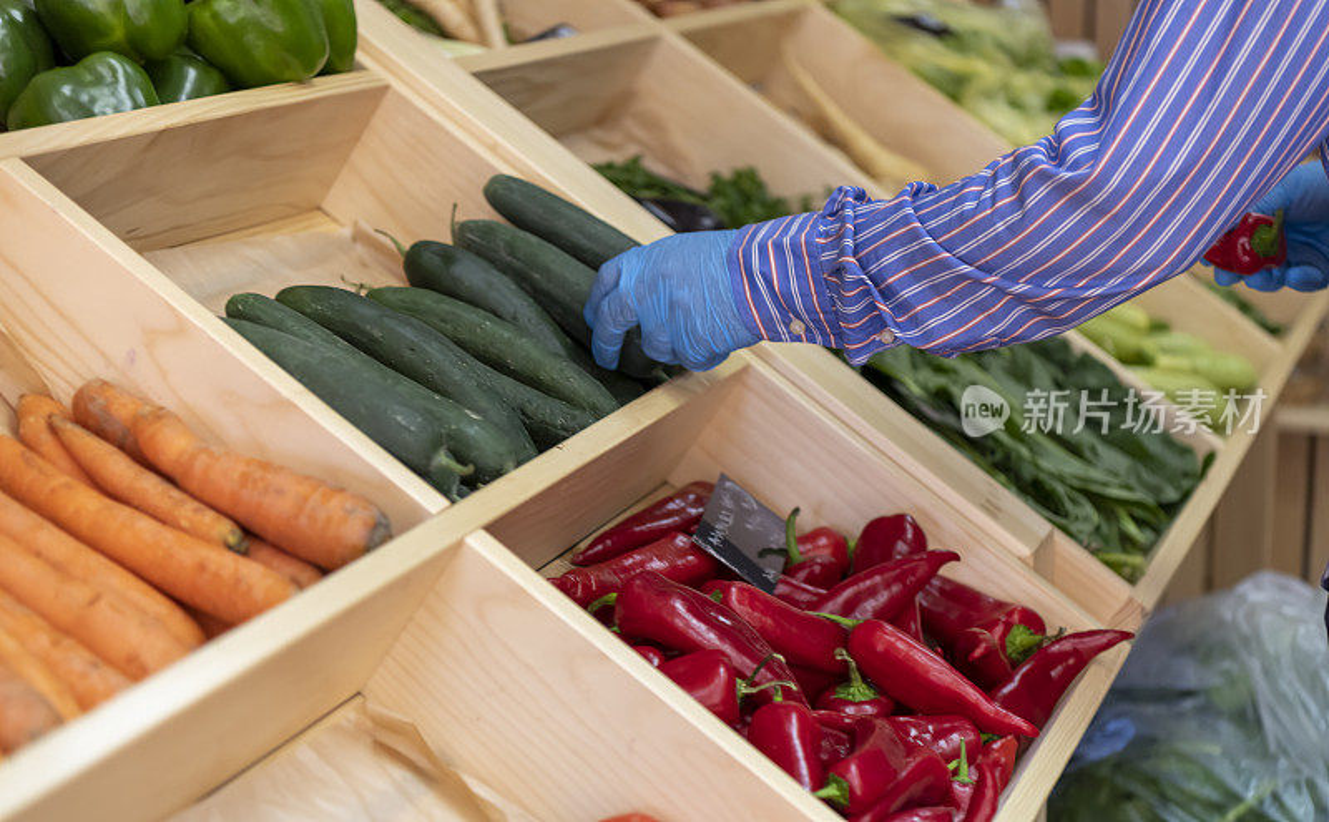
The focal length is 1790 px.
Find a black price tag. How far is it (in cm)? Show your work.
Pixel: (741, 533)
Opposite edges: (716, 480), (774, 590)
Span in pixels = √((774 − 716)² + (590 − 480)²) = 124 px
Physical span ≈ 8.3 cm
Distance from the camera = focal length × physical span ÷ span in pixels = 1790 × 8.3 ÷ 124 = 119.8 cm
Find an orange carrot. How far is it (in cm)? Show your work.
Pixel: (263, 495)
Opposite edges: (133, 432), (376, 545)
Span in pixels = √((376 − 133)² + (545 − 432)²) = 268 px
Physical span ≈ 14.8 cm
Distance from the camera = focal length × physical span ÷ span in pixels = 1790 × 14.8 ÷ 268 = 98.9 cm
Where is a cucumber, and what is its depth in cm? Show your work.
Pixel: (407, 352)
Opposite edges: (294, 286), (534, 445)
Span in pixels = √((534 − 294)² + (445 − 286)²) = 288 px
Physical span ≈ 18.4 cm
Distance from the camera = focal length × physical span ÷ span in pixels = 1790 × 18.4 ÷ 288 = 114.4 cm
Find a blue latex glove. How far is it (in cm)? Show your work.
Pixel: (670, 303)
Opposite edges: (585, 313), (733, 294)
Span in pixels = √((733 − 585)² + (313 − 294)²) = 149 px
Physical span ≈ 10.1 cm
Distance from the camera = focal length × physical span ÷ span in pixels = 1790 × 10.1 ÷ 149 = 121.3 cm
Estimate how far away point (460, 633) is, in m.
1.03
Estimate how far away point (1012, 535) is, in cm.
128.2
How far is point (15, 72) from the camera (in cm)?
116.6
